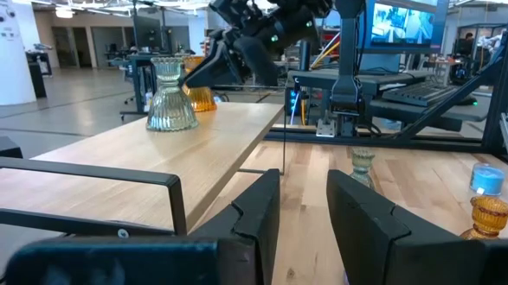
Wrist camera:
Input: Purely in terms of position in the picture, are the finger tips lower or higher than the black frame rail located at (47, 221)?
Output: In the picture, the finger tips appear higher than the black frame rail located at (47, 221).
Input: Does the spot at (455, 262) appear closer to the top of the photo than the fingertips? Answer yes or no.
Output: No.
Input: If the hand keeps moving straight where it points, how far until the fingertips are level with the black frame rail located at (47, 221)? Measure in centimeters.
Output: Around 5.2 cm forward.
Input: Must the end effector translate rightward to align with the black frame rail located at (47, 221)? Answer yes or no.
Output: no
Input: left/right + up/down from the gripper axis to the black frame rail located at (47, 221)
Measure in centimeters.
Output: It's 16.1 cm left and 6.1 cm down in the gripper's frame.
